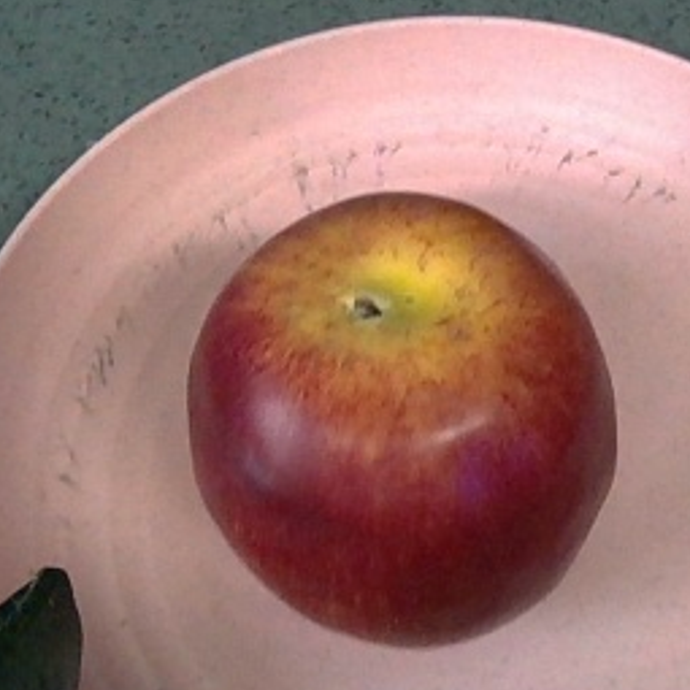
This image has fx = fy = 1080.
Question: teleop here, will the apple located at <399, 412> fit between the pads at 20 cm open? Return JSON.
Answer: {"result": true}

